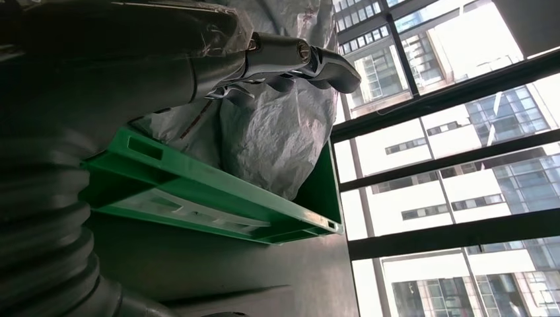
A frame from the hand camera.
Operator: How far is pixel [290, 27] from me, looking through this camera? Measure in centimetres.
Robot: About 36.1 cm.
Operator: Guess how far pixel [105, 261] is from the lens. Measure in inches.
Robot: Around 8.1 in.
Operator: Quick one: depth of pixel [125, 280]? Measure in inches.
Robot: 8.4 in.
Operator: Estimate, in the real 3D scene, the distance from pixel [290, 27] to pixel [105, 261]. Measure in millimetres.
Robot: I'd say 320 mm.
